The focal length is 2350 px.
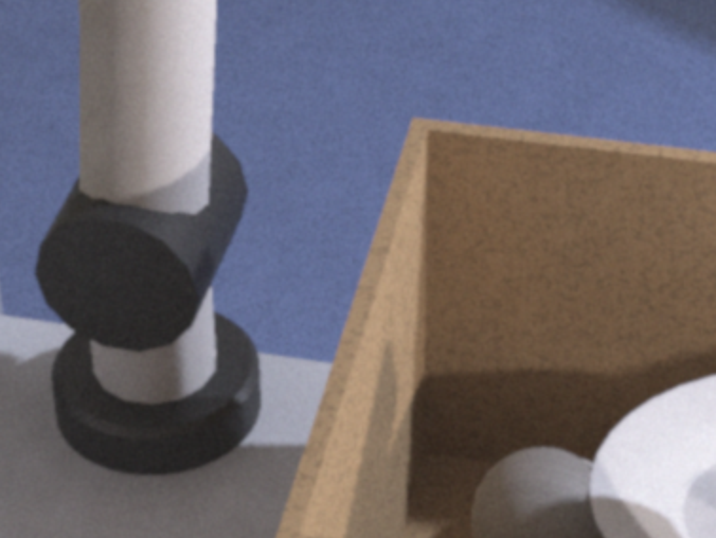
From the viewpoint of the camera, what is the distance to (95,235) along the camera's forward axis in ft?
3.89

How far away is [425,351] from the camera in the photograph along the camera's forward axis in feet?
4.06

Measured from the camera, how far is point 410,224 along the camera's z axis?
1130 mm

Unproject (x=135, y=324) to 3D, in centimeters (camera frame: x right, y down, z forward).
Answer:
(-11.5, 2.9, 121.7)

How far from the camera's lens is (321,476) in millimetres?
967

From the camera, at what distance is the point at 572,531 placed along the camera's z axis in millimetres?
1052

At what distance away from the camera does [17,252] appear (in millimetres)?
2546

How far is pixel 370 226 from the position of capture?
257.7cm

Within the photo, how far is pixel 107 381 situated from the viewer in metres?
1.27

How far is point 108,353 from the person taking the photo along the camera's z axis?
1.26 meters
